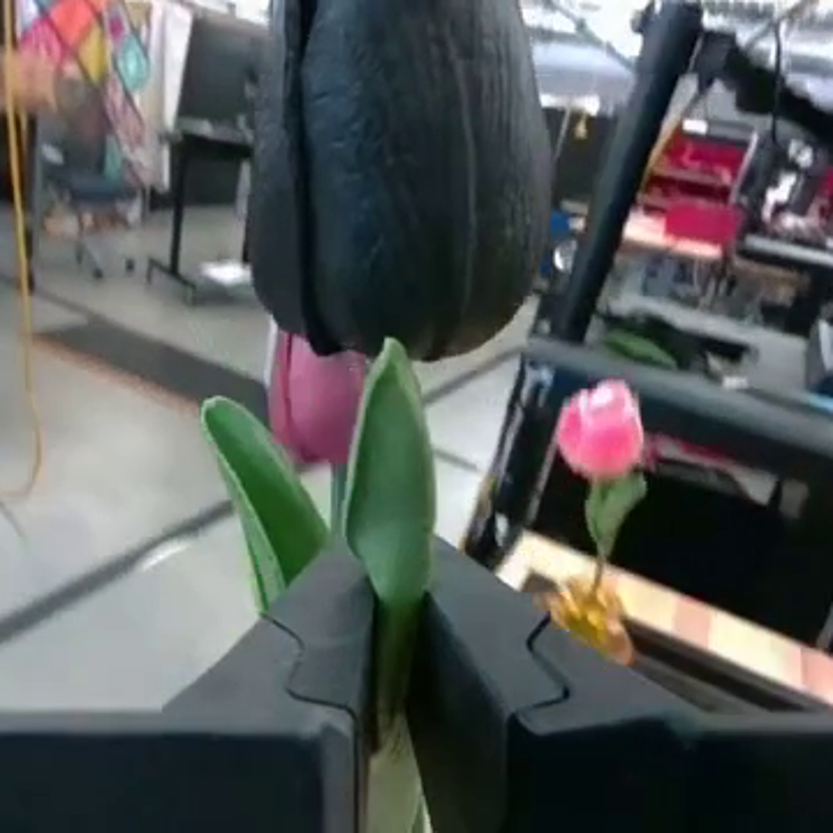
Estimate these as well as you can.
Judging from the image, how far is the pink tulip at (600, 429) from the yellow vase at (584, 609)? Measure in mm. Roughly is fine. 230 mm
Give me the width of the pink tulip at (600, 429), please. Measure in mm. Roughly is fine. 34 mm
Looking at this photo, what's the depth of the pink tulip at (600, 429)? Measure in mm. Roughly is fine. 313 mm
